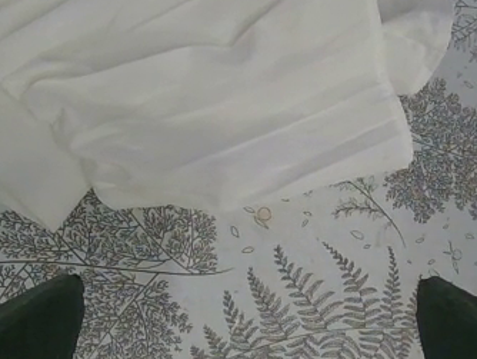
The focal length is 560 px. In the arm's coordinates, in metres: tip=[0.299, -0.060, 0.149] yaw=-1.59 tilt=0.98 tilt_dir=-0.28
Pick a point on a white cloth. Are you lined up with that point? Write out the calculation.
White cloth: pixel (159, 22)
Where the gripper would land, going straight down: (150, 266)
Offset right in the picture ≈ -0.003 m
Offset up in the picture ≈ 0.113 m
Picture right, in the arm's axes = (cos(yaw), sin(yaw)) = (cos(-1.59), sin(-1.59)) = (-0.019, -1.000)
Picture up, in the arm's axes = (-sin(yaw), cos(yaw)) = (1.000, -0.019)
Move = offset right * picture right + offset up * picture up = -0.003 * (-0.019, -1.000) + 0.113 * (1.000, -0.019) = (0.113, 0.001) m
New position = tip + move = (0.299, -0.060) + (0.113, 0.001) = (0.412, -0.059) m
Distance to move = sqrt(0.113^2 + 0.001^2) = 0.113 m
Lined up (within 0.02 m)? 0.113 >= 0.02, so no
